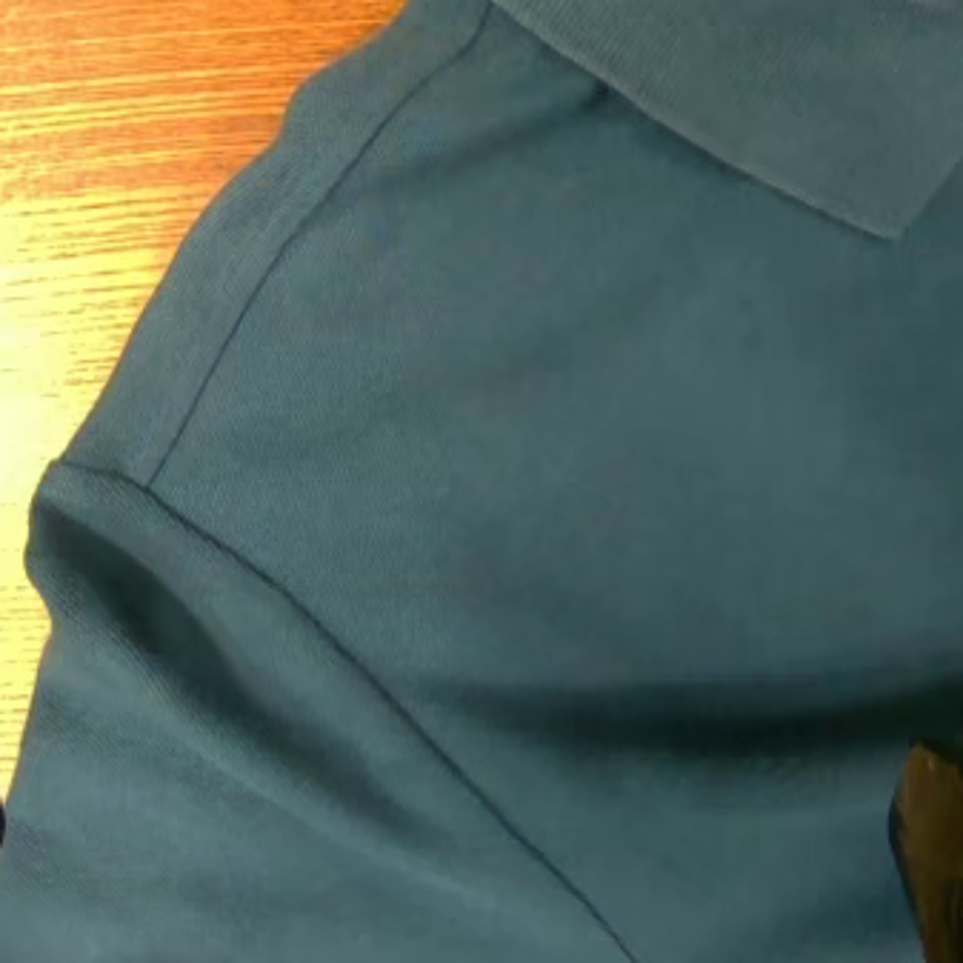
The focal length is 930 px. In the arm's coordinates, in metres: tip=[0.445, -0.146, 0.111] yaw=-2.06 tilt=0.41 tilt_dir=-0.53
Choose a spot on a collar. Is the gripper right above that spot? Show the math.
Collar: pixel (810, 47)
Going straight down, the gripper lands at: (438, 573)
Error right in the picture ≈ 0.080 m
Error up in the picture ≈ 0.118 m
Picture right, in the arm's axes = (cos(yaw), sin(yaw)) = (cos(-2.06), sin(-2.06)) = (-0.470, -0.883)
Picture up, in the arm's axes = (-sin(yaw), cos(yaw)) = (0.883, -0.470)
Move = error right * picture right + error up * picture up = 0.080 * (-0.470, -0.883) + 0.118 * (0.883, -0.470) = (0.067, -0.126) m
Goal = tip + move = (0.445, -0.146) + (0.067, -0.126) = (0.512, -0.272) m
Length of the move = sqrt(0.067^2 + (-0.126)^2) = 0.143 m
Lined up (within 0.02 m)? 0.143 >= 0.02, so no
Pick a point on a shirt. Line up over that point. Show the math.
Shirt: pixel (727, 421)
Going straight down, the gripper lands at: (438, 573)
Error right in the picture ≈ 0.066 m
Error up in the picture ≈ 0.036 m
Picture right, in the arm's axes = (cos(yaw), sin(yaw)) = (cos(-2.06), sin(-2.06)) = (-0.470, -0.883)
Picture up, in the arm's axes = (-sin(yaw), cos(yaw)) = (0.883, -0.470)
Move = error right * picture right + error up * picture up = 0.066 * (-0.470, -0.883) + 0.036 * (0.883, -0.470) = (0.001, -0.075) m
Goal = tip + move = (0.445, -0.146) + (0.001, -0.075) = (0.446, -0.221) m
Length of the move = sqrt(0.001^2 + (-0.075)^2) = 0.075 m
Lined up before the move (within 0.02 m)? 0.075 >= 0.02, so no
